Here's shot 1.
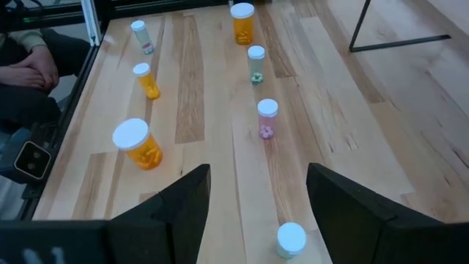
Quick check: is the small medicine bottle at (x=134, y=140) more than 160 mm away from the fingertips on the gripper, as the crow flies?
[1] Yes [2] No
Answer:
1
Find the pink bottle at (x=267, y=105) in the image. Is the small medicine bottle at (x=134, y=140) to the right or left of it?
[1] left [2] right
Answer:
1
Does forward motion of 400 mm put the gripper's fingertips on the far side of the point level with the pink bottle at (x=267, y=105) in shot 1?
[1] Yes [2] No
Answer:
1
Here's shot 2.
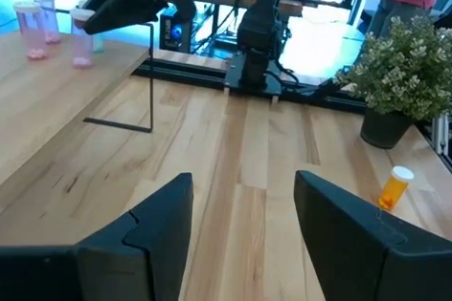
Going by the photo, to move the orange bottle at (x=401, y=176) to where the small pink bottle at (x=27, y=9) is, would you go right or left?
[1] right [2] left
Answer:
2
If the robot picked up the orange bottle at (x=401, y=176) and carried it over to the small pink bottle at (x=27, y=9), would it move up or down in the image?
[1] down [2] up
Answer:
2
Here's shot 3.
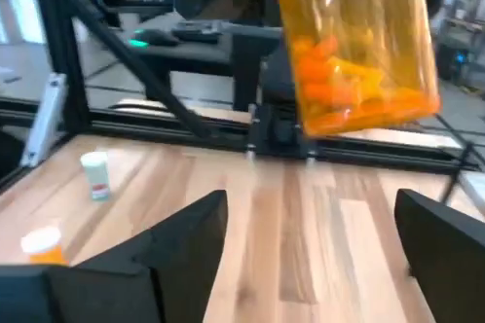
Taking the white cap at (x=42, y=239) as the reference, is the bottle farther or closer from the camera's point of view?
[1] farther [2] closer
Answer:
2
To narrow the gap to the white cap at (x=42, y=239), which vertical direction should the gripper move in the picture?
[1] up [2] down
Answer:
2
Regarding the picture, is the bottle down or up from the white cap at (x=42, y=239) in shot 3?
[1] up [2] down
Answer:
1
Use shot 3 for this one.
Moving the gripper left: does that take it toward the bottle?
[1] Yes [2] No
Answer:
2
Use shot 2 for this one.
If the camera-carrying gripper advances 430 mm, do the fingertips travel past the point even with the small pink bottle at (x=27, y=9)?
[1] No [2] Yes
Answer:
2
